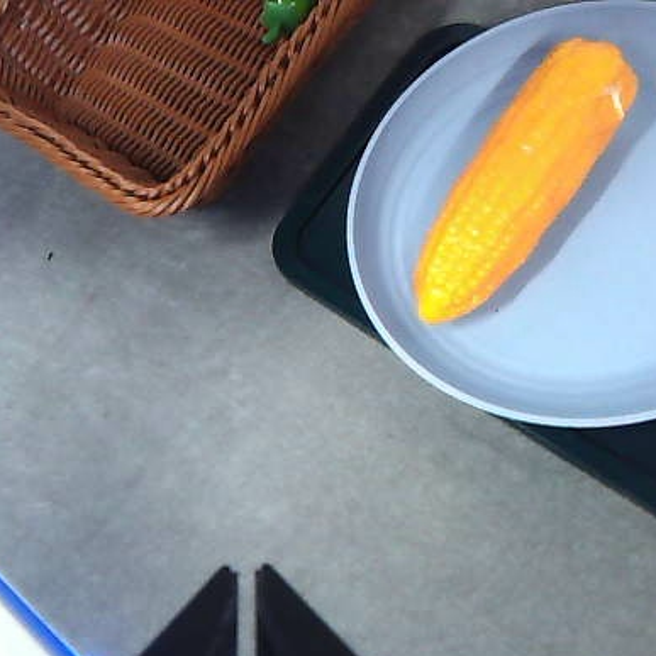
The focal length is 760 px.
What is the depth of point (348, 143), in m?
0.404
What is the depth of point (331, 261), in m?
0.387
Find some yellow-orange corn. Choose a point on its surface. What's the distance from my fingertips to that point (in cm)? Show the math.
Where the fingertips would meet: at (248, 587), depth ≈ 12.3 cm
Yellow-orange corn: at (539, 151), depth ≈ 31.7 cm
Forward = object depth − fingertip depth = 31.7 − 12.3 = 19.4 cm
Right of the fingertips ≈ 12.2 cm
Down from the fingertips ≈ -13.4 cm
Distance = √(forward² + right² + down²) = √(19.4² + 12.2² + (-13.4)²) = 26.5 cm
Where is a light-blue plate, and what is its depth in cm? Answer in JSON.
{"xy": [633, 317], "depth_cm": 32.7}
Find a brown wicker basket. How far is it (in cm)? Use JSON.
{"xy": [148, 97], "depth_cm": 44.5}
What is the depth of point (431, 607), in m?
0.327
